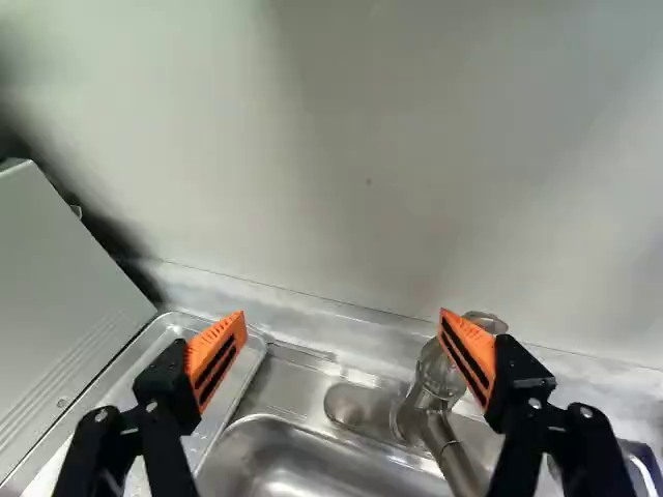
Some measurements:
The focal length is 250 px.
What is the distance between the camera and the spot at pixel (x=203, y=344) in cm?
13.5 cm.

Estimate the camera's range to the spot at pixel (x=398, y=180). [cm]
22.8 cm.

The spot at pixel (x=431, y=359) nearer to the lens than the spot at pixel (x=228, y=319)? True or false?
False.

distance the spot at pixel (x=374, y=56) and the spot at pixel (x=203, y=344)
[cm]
21.9 cm.

What's the distance to the spot at pixel (x=524, y=156) from the camera position in cm?
18.6 cm.

What distance separates the spot at pixel (x=401, y=143) from the camera in cm?
20.6 cm.

So how far away from us is the spot at pixel (x=374, y=56) in this picture in cm?
17.3 cm.

